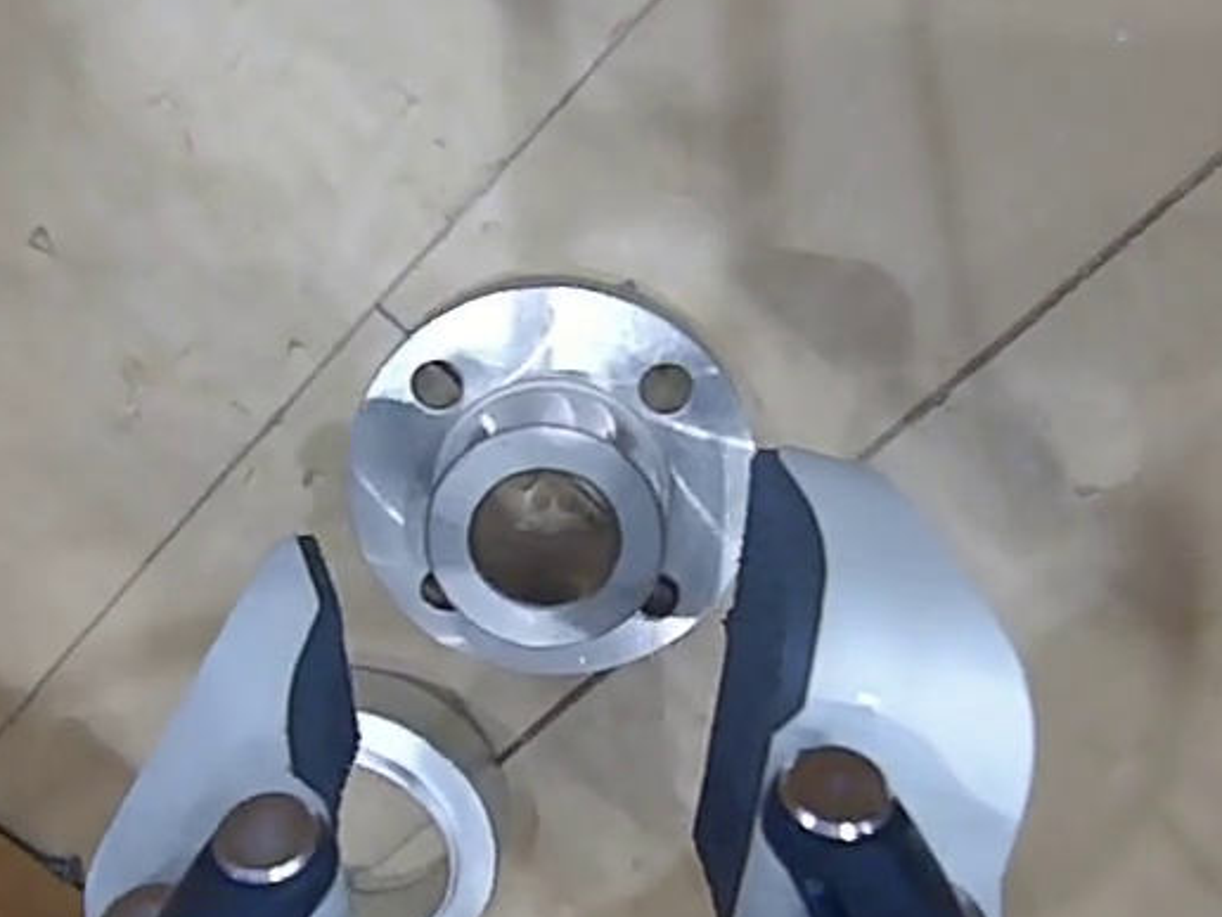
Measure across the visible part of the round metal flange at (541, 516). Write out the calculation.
Real size ≈ 5.7 cm
Endpoints: (518, 670), (578, 283)
Apparent size = sqrt((578 - 518)^2 + (670 - 283)^2) = 392 px
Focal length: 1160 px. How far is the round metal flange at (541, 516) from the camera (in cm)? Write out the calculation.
Depth = focal length * real size / apparent size = 1160 * 5.7 / 392 = 16.9 cm
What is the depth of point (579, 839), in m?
0.192
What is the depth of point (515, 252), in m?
0.151
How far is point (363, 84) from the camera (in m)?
0.143
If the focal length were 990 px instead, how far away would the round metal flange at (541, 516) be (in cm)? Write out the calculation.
Depth = focal length * real size / apparent size = 990 * 5.7 / 392 = 14.4 cm
